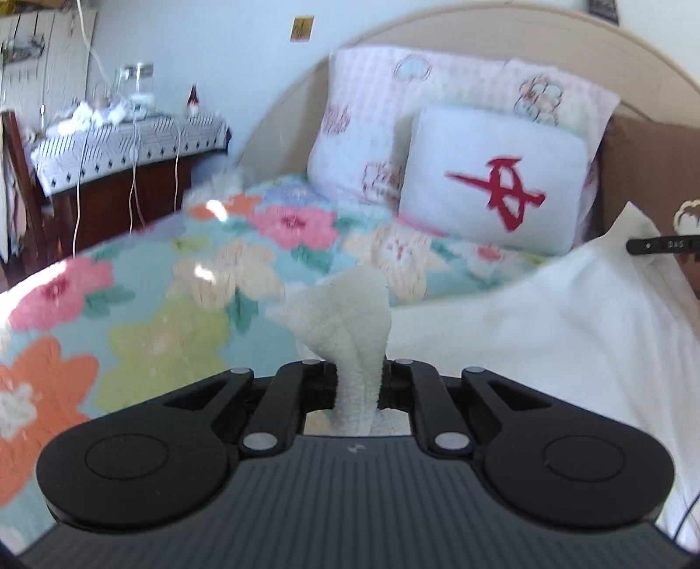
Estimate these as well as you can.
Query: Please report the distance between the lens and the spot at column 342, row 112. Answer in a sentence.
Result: In camera coordinates, the spot at column 342, row 112 has a depth of 65.0 centimeters.
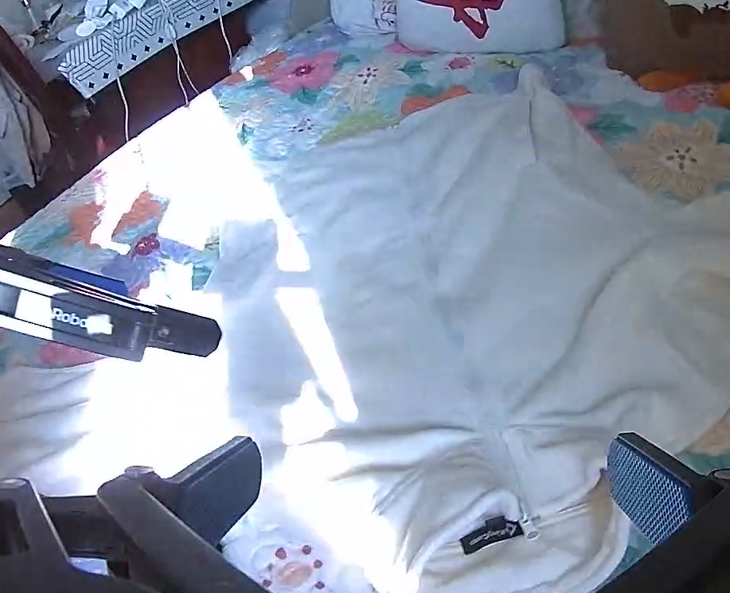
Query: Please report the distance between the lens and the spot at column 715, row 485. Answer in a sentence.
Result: In camera coordinates, the spot at column 715, row 485 has a depth of 8.1 centimeters.
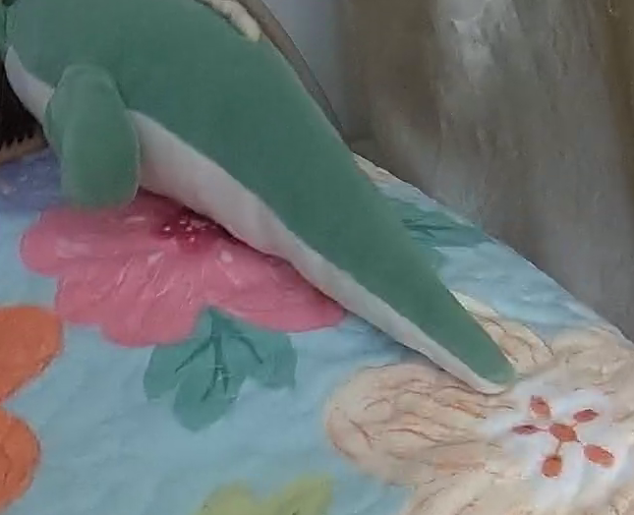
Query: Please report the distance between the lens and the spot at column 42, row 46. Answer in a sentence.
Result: In camera coordinates, the spot at column 42, row 46 has a depth of 35.6 centimeters.
